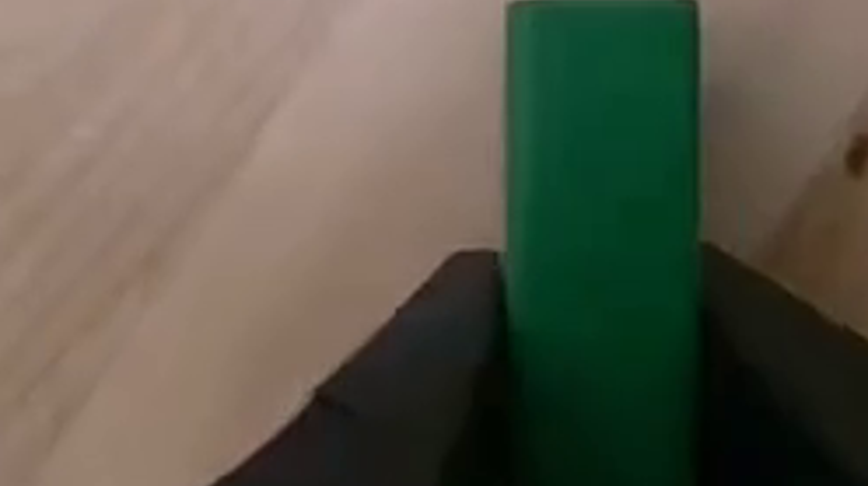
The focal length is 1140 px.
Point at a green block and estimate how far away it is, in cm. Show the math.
Position in the image: (596, 277)
Endpoints: (512, 361), (698, 361)
Span in pixels = 698 - 512 = 186 px
Physical span ~ 1.4 cm
Depth = focal length * physical span / span in pixels = 1140 * 1.4 / 186 = 8.6 cm
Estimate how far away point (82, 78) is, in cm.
11.3
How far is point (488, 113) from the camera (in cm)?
10.9
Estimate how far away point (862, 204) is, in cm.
10.6
